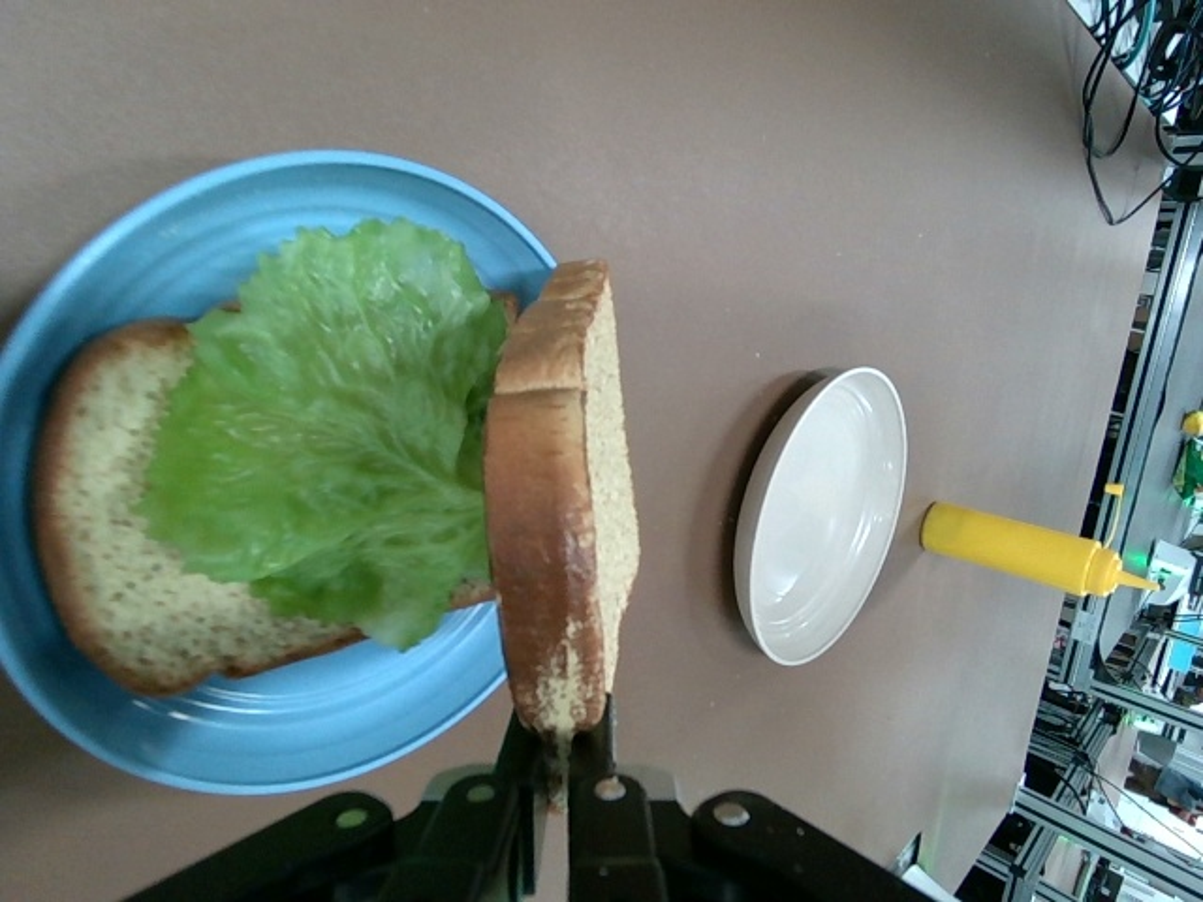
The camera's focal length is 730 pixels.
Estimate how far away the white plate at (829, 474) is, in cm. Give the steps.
Physical size ≈ 19.6 cm
Edges: (775, 659), (862, 368)
Size in pixels = √((862 - 775)² + (659 - 368)²) = 304 px
Depth = focal length · physical size / size in pixels = 730 · 19.6 / 304 = 47.1 cm
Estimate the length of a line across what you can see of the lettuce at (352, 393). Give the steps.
Physical size ≈ 11.5 cm
Edges: (291, 613), (401, 220)
Size in pixels = √((401 - 291)² + (613 - 220)²) = 408 px
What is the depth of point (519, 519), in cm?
12.4
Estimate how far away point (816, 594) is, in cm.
52.5
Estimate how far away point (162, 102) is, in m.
0.191
